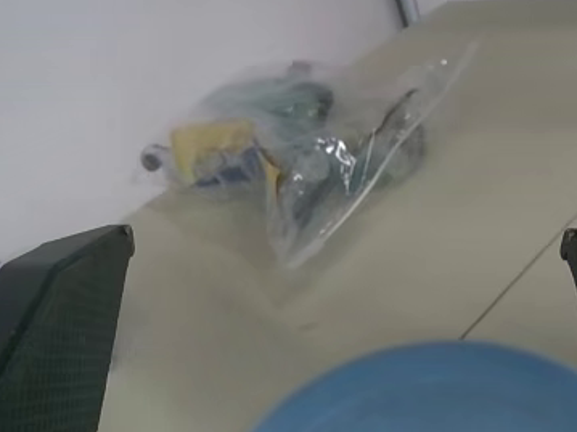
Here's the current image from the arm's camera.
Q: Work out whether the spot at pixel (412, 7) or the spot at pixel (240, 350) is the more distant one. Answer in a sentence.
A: The more distant is the spot at pixel (412, 7).
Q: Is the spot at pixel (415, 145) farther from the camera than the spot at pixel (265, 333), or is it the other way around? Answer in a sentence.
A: The spot at pixel (415, 145) is the farther one.
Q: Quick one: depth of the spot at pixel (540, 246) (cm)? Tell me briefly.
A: 37.9 centimetres, roughly.
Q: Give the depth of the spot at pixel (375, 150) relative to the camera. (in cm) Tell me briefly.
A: About 46.4 centimetres.
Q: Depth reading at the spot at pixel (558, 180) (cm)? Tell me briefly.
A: About 42.8 centimetres.
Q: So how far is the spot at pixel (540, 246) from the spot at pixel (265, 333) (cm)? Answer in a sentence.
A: My estimate is 17.6 centimetres.
